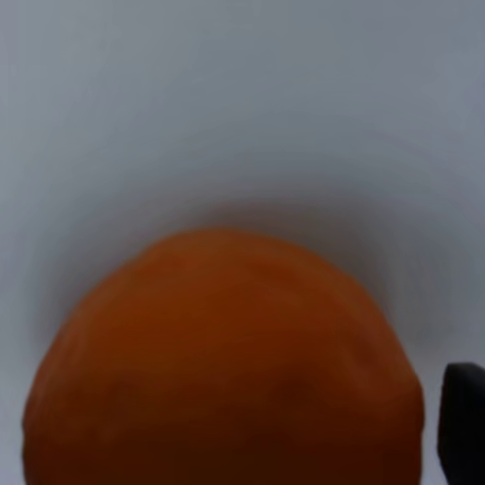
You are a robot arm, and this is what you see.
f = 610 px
Question: Where does the orange seen at column 219, row 354 lie vertically with respect to the gripper's line of approach, according to the wrist camera?
Answer: The orange seen at column 219, row 354 is 2.2 cm up.

